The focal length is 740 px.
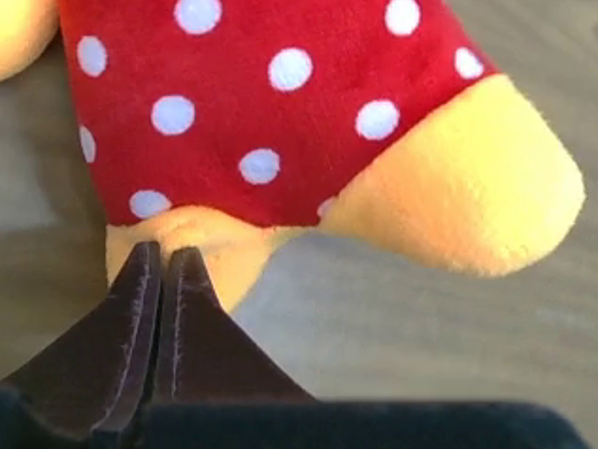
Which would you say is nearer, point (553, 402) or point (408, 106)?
point (408, 106)

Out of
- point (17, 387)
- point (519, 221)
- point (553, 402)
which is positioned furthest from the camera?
point (553, 402)

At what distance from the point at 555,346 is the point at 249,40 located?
17.2 centimetres

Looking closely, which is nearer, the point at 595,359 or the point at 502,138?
the point at 502,138

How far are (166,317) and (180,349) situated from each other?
0.014 m

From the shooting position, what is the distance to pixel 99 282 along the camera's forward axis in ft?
0.558

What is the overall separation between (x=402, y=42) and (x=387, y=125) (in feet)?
0.049

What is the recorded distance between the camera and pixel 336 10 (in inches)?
5.07

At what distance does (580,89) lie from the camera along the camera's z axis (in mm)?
262

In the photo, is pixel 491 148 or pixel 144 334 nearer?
pixel 144 334

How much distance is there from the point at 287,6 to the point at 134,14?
0.028 m

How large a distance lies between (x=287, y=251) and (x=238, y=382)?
0.382ft

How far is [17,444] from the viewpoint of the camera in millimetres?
38

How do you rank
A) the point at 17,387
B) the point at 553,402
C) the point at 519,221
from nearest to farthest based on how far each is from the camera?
1. the point at 17,387
2. the point at 519,221
3. the point at 553,402

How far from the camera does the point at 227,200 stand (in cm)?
14.4

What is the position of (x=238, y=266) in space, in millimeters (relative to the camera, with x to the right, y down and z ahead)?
(-13, 9, 155)

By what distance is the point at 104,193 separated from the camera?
0.148 metres

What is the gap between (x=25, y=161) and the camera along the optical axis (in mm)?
160

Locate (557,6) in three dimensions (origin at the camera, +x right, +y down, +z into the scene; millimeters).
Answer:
(86, -74, 256)

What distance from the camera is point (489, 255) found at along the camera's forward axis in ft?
0.424

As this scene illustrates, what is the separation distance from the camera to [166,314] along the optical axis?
4.17 inches

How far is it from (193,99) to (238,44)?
1.3 centimetres

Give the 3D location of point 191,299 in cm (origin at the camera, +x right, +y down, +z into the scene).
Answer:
(-1.6, 1.1, 11.2)
